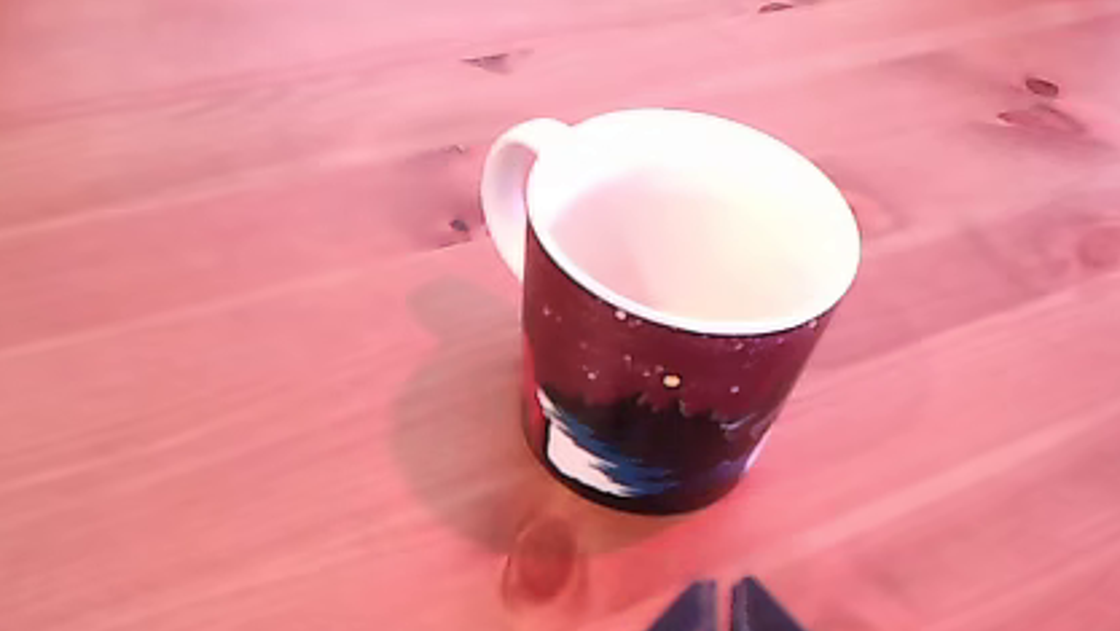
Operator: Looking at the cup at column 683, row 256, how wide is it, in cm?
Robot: approximately 8.2 cm
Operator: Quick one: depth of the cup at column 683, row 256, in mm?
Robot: approximately 337 mm
